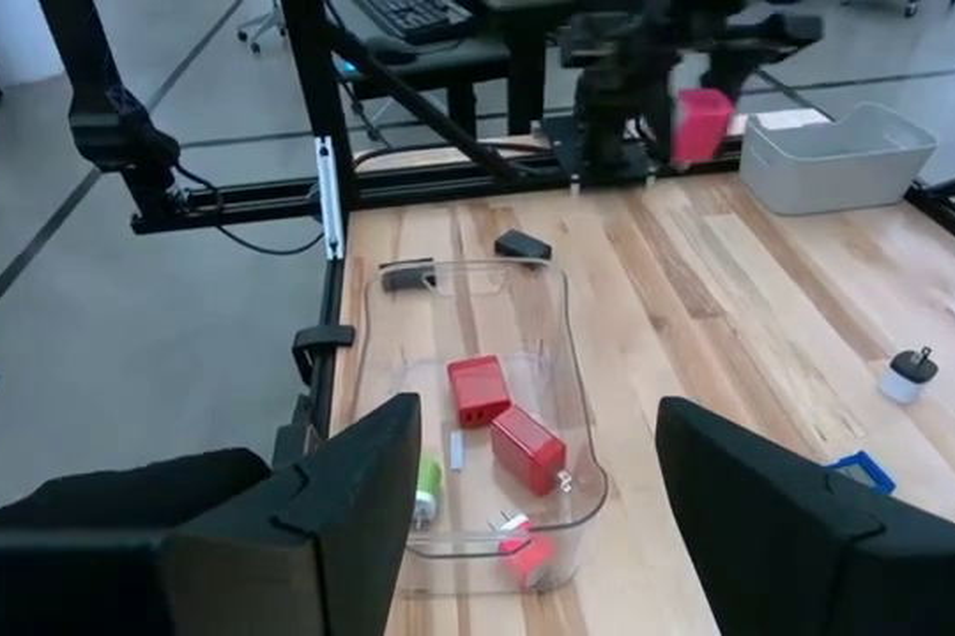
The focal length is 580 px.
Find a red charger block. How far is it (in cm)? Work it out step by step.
Position in the image: (480, 396)
Edges: (471, 359), (487, 425)
Size in the image = √((487 - 471)² + (425 - 359)²) = 68 px
Real size ≈ 6.0 cm
Distance from the camera = focal length · real size / size in the image = 580 · 6.0 / 68 = 51.2 cm
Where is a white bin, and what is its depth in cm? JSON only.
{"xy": [842, 165], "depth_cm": 68.1}
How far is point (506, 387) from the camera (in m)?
0.497
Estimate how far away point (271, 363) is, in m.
1.828
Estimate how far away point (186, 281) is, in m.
2.179
